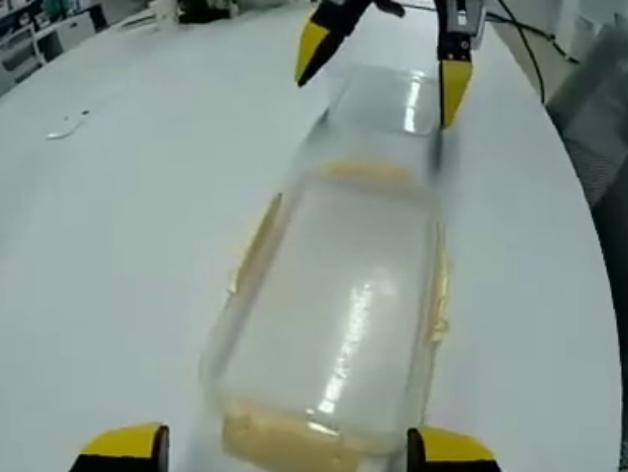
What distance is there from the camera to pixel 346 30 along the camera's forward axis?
0.216 metres

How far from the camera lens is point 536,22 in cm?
355.1

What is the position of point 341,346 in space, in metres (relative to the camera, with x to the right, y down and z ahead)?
(0.014, 0.055, 0.168)

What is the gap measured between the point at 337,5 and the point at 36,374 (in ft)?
1.023

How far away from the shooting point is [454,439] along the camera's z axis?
9.1 cm

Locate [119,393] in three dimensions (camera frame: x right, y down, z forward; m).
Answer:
(-0.102, 0.082, 0.148)

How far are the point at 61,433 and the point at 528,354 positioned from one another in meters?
0.264

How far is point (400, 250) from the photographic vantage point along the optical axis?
0.679 ft

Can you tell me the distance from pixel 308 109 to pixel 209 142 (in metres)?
0.101

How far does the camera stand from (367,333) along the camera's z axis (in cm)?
17.2

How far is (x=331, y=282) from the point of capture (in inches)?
7.60

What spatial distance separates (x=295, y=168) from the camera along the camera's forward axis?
0.862ft

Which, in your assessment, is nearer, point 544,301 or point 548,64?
point 544,301

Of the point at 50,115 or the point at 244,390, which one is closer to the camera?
the point at 244,390

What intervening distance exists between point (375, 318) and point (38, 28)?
495.5cm

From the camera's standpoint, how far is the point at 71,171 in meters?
0.286
